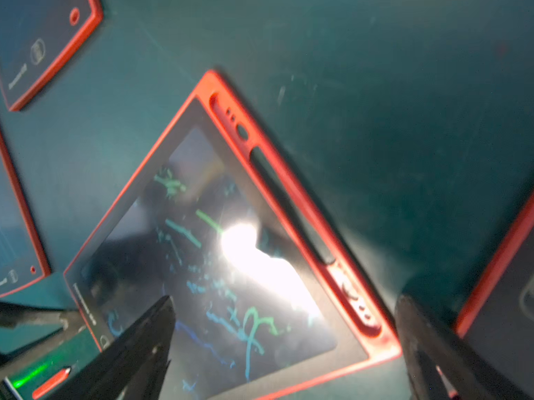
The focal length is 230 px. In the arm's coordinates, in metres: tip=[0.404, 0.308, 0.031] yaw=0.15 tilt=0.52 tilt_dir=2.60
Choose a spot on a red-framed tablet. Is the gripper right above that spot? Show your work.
Red-framed tablet: at (10, 256)
Where the gripper would land: (305, 290)
Offset right in the image ≈ -0.326 m
Offset up in the image ≈ -0.045 m (as if seen from straight overhead; perspective puts the point's pixel above the landing spot)
Image right, in the arm's axes = (cos(yaw), sin(yaw)) = (cos(0.15), sin(0.15)) = (0.989, 0.149)
Image up, in the arm's axes = (-sin(yaw), cos(yaw)) = (-0.149, 0.989)
Move = offset right · image right + offset up · image up = -0.326 · (0.989, 0.149) + (-0.045) · (-0.149, 0.989) = (-0.316, -0.093) m
Goal = tip + move = (0.404, 0.308) + (-0.316, -0.093) = (0.088, 0.215) m
Length of the move = √((-0.316)² + (-0.093)²) = 0.329 m
Lined up (within 0.02 m)? 0.329 ≥ 0.02, so no
